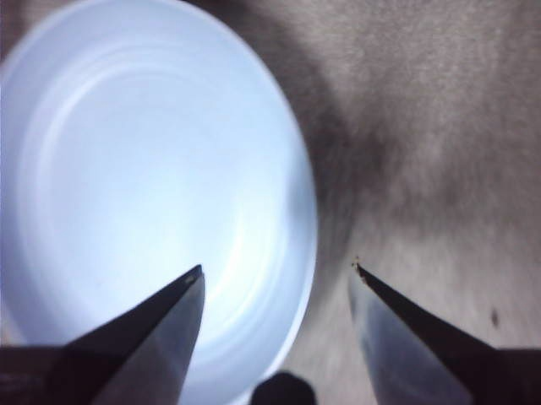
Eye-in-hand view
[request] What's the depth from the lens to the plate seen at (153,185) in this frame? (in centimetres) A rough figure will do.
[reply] 20 centimetres
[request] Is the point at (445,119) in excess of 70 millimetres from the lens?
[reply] Yes
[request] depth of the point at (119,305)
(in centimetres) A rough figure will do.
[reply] 21 centimetres
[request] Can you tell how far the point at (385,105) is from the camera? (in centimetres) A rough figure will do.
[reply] 15 centimetres
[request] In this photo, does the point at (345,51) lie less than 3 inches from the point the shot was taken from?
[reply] No
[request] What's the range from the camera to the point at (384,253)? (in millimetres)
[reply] 159 millimetres
